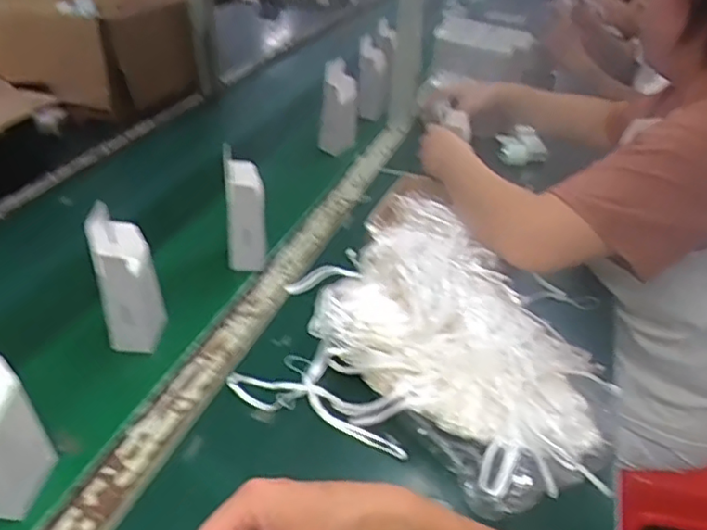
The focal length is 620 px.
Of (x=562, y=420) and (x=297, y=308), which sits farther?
(x=297, y=308)

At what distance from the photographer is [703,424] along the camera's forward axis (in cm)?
80.0

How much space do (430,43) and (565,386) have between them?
0.87m

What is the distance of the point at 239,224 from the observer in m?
0.77

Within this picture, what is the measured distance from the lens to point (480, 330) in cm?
62.4

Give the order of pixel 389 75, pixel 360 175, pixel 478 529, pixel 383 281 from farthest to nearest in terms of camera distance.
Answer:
1. pixel 389 75
2. pixel 360 175
3. pixel 383 281
4. pixel 478 529

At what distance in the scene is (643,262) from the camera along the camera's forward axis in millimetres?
806

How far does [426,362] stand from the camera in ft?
1.99

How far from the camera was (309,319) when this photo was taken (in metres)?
0.71

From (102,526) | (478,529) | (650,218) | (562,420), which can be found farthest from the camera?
(650,218)

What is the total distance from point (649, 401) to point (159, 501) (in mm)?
631

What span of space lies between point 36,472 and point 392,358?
32.8 cm

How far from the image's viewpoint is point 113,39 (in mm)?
1053

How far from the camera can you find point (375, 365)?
2.035 ft

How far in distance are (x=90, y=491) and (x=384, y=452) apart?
0.854 ft

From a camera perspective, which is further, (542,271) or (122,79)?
(122,79)

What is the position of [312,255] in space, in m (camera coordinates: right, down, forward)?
(-0.056, -0.013, 0.841)

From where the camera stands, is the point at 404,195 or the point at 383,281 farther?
the point at 404,195

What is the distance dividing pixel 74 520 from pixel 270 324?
292 mm

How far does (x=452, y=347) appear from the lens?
1.972 ft

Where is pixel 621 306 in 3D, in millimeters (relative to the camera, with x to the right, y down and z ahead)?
(349, 54, 803)

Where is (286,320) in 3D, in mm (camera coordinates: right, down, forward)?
(-80, 66, 732)

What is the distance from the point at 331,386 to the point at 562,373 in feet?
0.77
